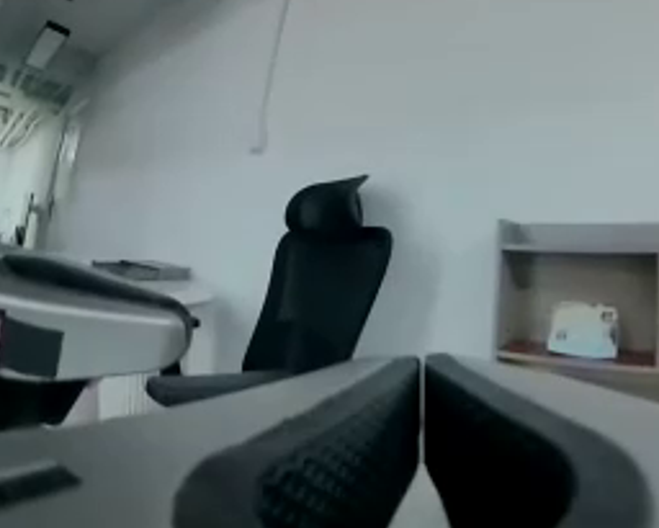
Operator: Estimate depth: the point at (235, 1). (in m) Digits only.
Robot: 1.689
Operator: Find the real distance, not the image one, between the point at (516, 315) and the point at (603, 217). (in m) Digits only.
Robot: 0.285
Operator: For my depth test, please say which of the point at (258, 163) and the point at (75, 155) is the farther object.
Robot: point at (75, 155)
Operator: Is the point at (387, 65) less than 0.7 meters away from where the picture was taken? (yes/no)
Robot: no
